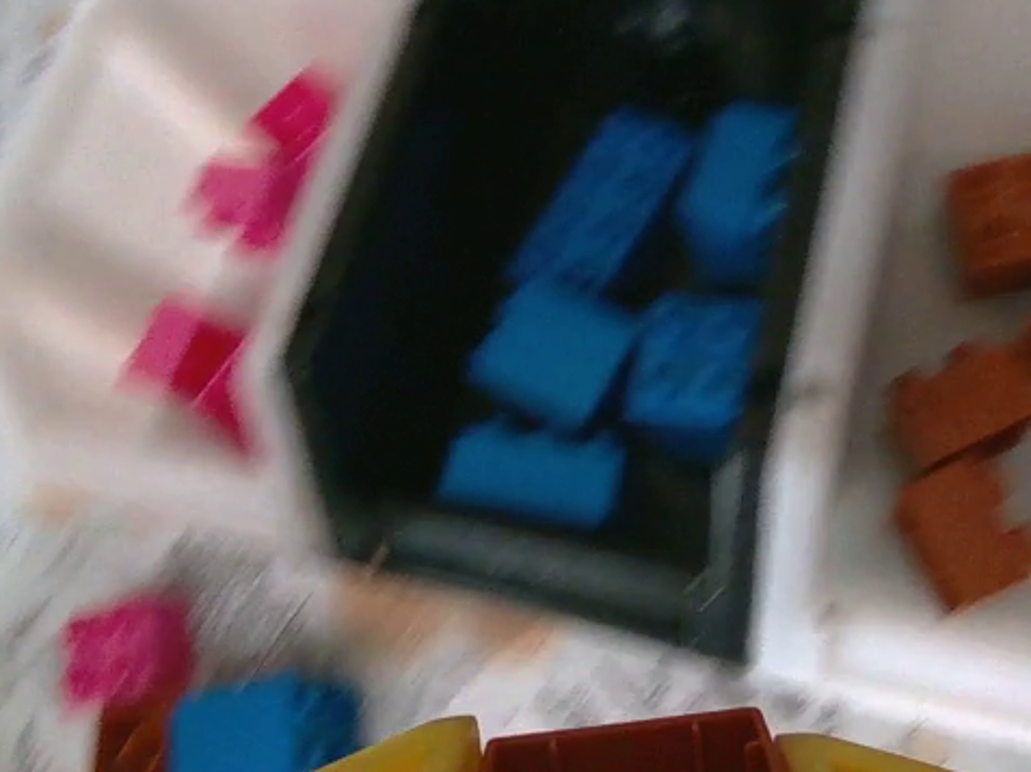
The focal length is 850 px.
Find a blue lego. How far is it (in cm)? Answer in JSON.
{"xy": [731, 204], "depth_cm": 21.8}
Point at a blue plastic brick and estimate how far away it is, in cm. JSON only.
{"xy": [582, 245], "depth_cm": 25.7}
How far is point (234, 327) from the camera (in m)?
0.284
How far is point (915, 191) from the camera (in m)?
0.256
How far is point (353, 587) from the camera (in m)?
0.269
